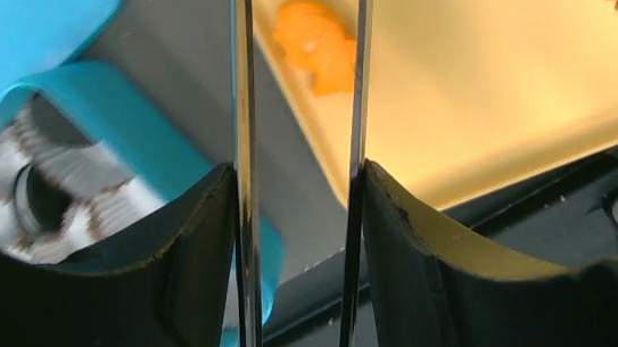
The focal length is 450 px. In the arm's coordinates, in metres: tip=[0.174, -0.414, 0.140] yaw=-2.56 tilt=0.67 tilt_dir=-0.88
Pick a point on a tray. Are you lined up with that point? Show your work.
Tray: pixel (509, 73)
Spot straight below the gripper: (318, 102)
Error right in the image ≈ 0.105 m
Error up in the image ≈ 0.018 m
Image right, in the arm's axes = (cos(yaw), sin(yaw)) = (cos(-2.56), sin(-2.56)) = (-0.836, -0.549)
Image up, in the arm's axes = (-sin(yaw), cos(yaw)) = (0.549, -0.836)
Move = error right · image right + error up · image up = 0.105 · (-0.836, -0.549) + 0.018 · (0.549, -0.836) = (-0.078, -0.073) m
Goal = tip + move = (0.174, -0.414) + (-0.078, -0.073) = (0.096, -0.487) m
Distance to move = √((-0.078)² + (-0.073)²) = 0.107 m
Lined up (within 0.02 m)? 0.107 ≥ 0.02, so no
